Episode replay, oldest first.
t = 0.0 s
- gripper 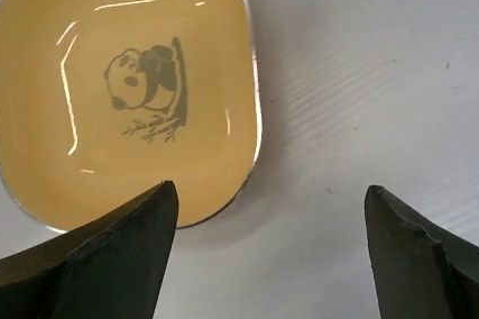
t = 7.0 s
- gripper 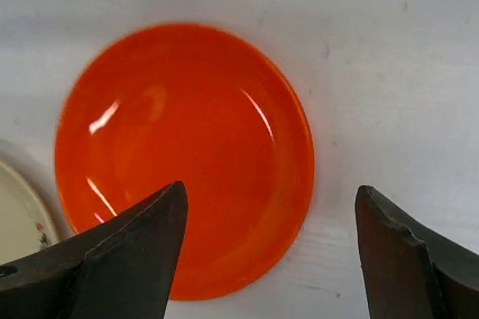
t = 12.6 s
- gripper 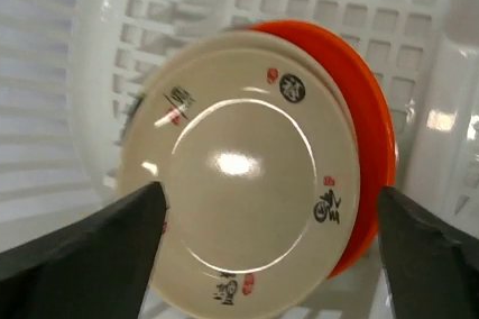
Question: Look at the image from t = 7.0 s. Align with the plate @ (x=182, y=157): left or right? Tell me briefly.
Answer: Left, judging by the image.

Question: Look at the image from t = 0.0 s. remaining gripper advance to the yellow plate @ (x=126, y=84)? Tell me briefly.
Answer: Roughly 104 mm.

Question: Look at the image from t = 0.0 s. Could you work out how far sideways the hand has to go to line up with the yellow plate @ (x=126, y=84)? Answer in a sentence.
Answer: That's 87 mm to the left.

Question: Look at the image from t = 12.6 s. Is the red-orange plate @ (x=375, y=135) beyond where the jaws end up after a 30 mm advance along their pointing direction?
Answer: yes

